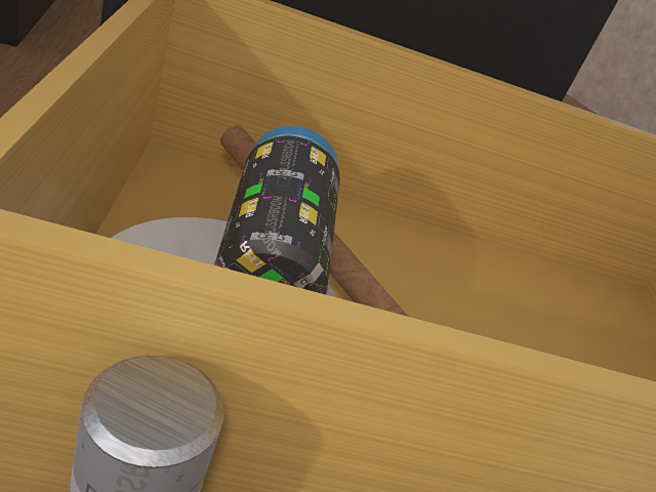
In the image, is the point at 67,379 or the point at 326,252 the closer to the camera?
the point at 67,379

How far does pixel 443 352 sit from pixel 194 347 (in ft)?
0.347

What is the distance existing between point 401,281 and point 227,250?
23.8 centimetres

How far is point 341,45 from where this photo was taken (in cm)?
58.8

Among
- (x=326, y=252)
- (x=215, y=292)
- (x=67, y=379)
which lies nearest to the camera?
(x=215, y=292)

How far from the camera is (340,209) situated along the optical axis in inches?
26.08

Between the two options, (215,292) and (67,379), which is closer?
(215,292)

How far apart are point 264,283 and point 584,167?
486 millimetres

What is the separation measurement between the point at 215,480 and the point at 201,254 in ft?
0.751

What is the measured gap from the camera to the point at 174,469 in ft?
0.783

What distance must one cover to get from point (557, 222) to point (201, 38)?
40.8 cm

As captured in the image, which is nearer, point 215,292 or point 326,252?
point 215,292

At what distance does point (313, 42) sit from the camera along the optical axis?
0.587 metres

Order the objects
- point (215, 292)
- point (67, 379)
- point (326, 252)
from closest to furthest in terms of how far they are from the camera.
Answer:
point (215, 292)
point (67, 379)
point (326, 252)

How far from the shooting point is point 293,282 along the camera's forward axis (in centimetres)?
40.4

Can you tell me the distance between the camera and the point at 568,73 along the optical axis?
1.016 m

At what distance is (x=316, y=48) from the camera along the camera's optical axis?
59.0cm

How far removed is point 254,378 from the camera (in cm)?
28.6

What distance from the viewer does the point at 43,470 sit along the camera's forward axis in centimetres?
32.9

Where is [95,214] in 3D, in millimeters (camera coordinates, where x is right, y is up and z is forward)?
(-176, 24, 498)

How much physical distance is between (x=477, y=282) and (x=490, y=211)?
0.092 metres

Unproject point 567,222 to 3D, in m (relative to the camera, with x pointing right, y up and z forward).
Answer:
(0.259, 0.025, 0.688)

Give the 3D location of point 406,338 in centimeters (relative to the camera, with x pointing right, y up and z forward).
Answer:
(3.3, -3.9, 27.0)
